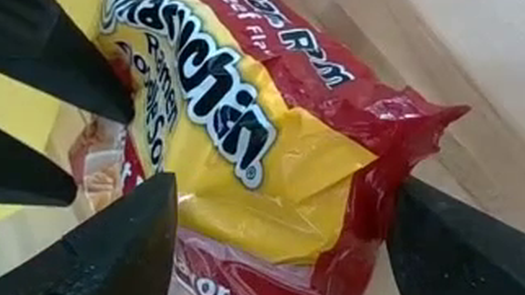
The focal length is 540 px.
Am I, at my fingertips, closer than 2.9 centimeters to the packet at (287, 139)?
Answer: yes
